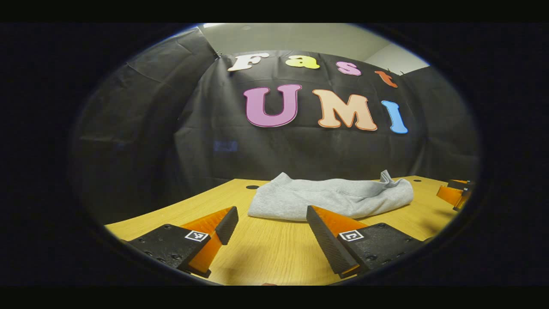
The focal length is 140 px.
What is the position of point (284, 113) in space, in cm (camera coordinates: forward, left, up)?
(71.0, -4.7, 28.0)

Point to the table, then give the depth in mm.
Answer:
[274,253], 153 mm

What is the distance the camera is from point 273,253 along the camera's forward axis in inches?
5.96

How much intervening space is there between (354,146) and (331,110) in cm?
25.7

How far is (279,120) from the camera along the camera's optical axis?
714 mm

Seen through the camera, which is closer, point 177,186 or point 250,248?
point 250,248

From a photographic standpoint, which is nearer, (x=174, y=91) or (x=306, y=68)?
(x=174, y=91)

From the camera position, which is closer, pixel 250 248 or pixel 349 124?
pixel 250 248

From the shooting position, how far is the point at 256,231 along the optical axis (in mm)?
216

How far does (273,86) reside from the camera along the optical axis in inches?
28.33

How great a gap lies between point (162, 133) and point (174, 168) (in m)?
0.26

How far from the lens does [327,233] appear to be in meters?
0.08

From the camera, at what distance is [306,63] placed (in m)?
0.72

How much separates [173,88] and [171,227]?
847 millimetres

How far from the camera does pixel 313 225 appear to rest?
11.1cm

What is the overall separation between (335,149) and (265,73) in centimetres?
69.4

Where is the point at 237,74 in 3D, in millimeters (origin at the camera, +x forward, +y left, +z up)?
(713, 247, 627)

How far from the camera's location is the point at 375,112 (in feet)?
1.96
